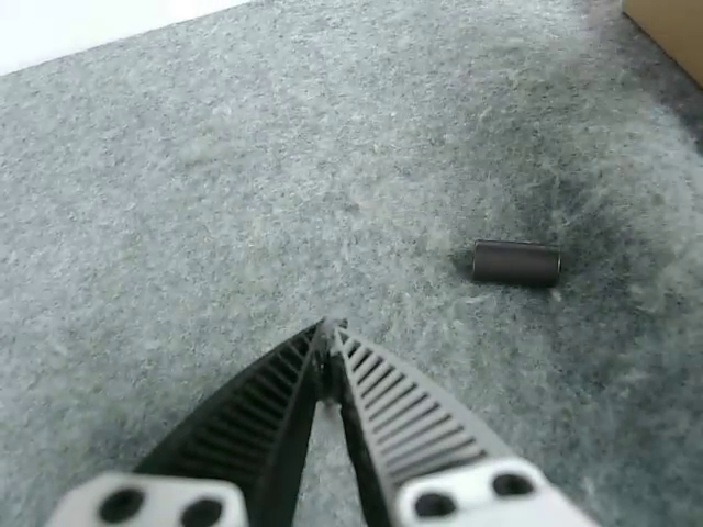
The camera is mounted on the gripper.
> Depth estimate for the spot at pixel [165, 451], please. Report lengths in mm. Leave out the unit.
84
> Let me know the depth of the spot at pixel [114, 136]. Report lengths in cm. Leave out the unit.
33.9
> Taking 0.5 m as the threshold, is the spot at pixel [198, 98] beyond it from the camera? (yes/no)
No
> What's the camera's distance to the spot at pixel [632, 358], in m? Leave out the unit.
0.186
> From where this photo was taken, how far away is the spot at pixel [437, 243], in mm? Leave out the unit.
233
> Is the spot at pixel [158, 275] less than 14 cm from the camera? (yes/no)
No
